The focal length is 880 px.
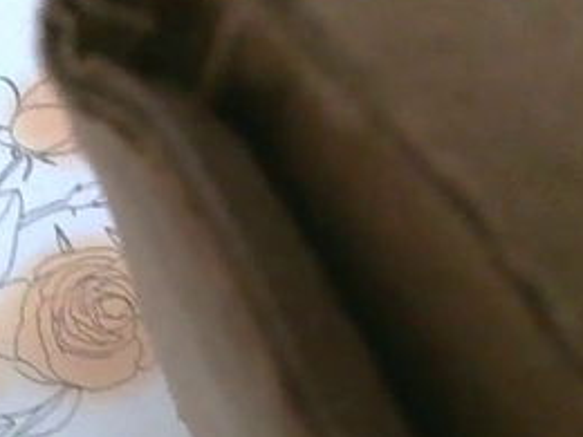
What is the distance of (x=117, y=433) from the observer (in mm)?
152

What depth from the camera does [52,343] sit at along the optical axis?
0.15 metres

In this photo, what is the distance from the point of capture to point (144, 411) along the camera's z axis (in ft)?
0.51

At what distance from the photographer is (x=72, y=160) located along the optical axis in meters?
0.17

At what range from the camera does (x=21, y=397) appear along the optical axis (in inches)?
5.96

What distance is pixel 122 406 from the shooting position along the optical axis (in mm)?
154
